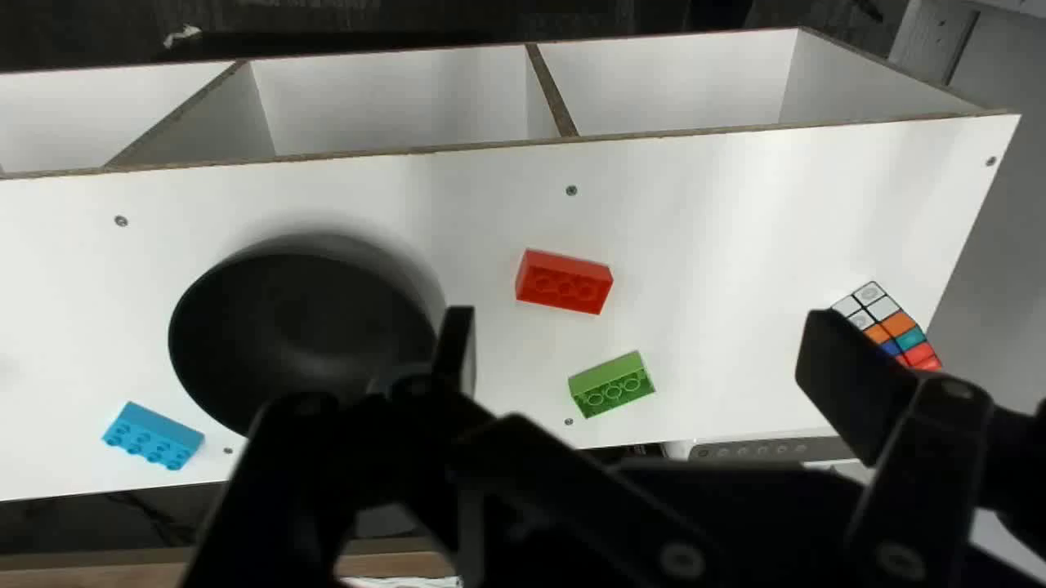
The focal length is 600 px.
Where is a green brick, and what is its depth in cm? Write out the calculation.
Pixel: (610, 383)
Opposite edges: (573, 400), (646, 370)
Size in pixels = √((646 − 573)² + (400 − 370)²) = 79 px
True size ≈ 6.6 cm
Depth = focal length × true size / size in pixels = 600 × 6.6 / 79 = 50.1 cm
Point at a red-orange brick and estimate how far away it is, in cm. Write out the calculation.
Pixel: (563, 281)
Opposite edges: (518, 273), (610, 290)
Size in pixels = √((610 − 518)² + (290 − 273)²) = 94 px
True size ≈ 7.0 cm
Depth = focal length × true size / size in pixels = 600 × 7.0 / 94 = 44.7 cm
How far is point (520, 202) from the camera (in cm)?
41.4
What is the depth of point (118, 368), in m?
0.47
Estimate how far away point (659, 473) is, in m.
0.09
